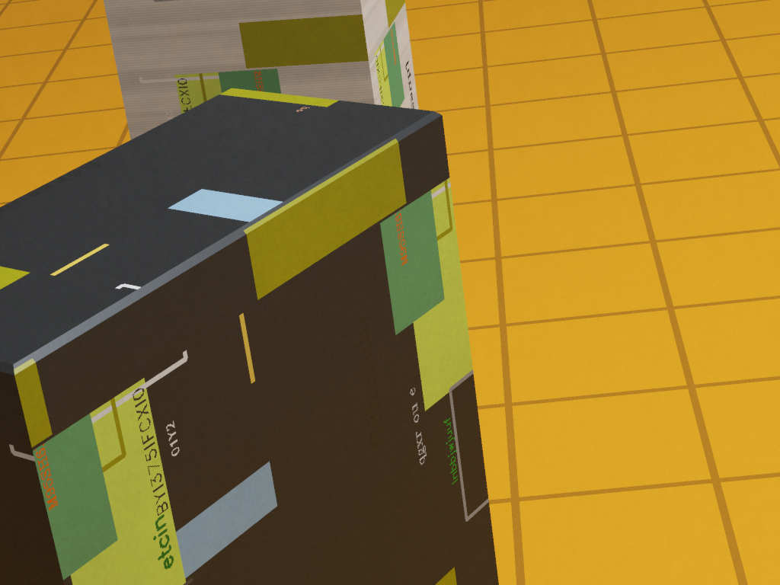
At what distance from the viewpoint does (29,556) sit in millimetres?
215

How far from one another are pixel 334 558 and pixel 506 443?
0.268 m

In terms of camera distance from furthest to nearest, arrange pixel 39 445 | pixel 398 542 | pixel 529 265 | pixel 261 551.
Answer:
pixel 529 265 > pixel 398 542 > pixel 261 551 > pixel 39 445

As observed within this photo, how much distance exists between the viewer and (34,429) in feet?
0.675

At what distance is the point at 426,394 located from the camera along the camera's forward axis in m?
0.270

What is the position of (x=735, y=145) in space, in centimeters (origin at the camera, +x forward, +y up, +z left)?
(70.7, 5.6, -13.2)

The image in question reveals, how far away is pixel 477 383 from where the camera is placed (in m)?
0.557

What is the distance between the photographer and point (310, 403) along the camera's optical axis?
0.247m

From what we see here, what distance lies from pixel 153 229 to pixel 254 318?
17mm

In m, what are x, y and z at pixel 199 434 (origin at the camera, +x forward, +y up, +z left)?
(0.229, -0.018, 0.024)

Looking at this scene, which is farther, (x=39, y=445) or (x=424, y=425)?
(x=424, y=425)

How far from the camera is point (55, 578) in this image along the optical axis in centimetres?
21.4

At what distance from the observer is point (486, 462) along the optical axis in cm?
51.3

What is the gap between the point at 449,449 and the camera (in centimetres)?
27.7

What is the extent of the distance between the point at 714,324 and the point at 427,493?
0.314 meters

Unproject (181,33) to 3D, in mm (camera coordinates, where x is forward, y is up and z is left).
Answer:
(337, 47, 38)

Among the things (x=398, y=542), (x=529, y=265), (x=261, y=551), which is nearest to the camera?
(x=261, y=551)

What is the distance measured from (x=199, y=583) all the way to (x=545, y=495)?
0.269 meters

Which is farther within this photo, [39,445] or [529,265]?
[529,265]

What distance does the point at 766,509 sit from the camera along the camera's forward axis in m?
0.474

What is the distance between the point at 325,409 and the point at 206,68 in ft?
0.357

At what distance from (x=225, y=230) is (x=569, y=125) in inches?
20.93
